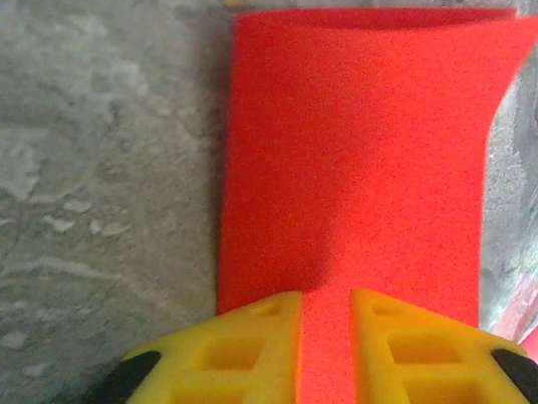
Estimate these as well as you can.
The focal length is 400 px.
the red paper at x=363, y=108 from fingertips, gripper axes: 0.007 meters right, 0.049 meters up, 0.004 meters forward.
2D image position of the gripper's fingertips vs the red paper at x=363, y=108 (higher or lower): Lower.
